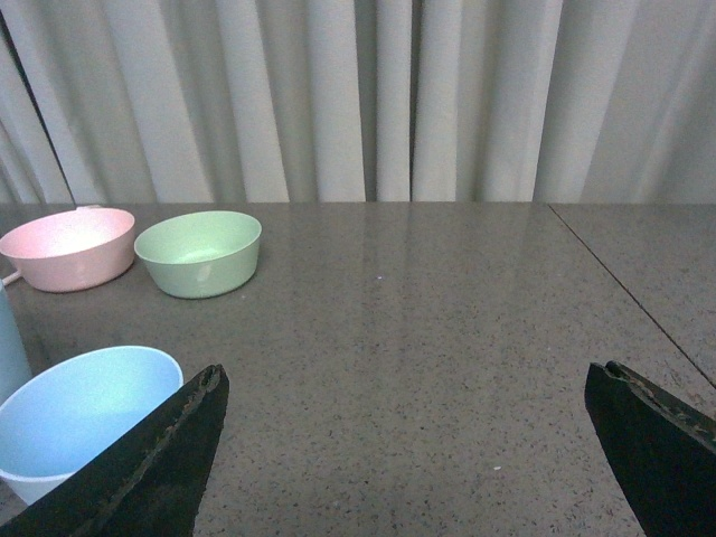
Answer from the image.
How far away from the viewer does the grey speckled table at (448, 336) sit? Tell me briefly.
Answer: Depth: 357 millimetres.
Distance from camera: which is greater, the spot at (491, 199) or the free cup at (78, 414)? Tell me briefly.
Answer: The spot at (491, 199).
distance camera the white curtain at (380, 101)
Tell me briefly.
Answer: Its depth is about 558 millimetres.
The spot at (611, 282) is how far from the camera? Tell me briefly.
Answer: Its depth is about 430 millimetres.
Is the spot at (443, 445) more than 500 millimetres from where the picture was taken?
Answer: no
